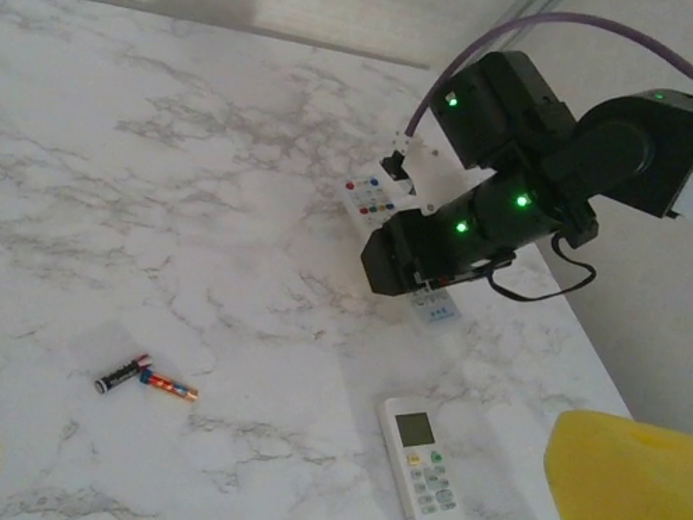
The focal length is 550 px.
The gripper's remaining advance to be level with the batteries located at [147, 377] is 22.6cm.
The lateral move that lines the hand up with the batteries located at [147, 377] is 8.9cm left.
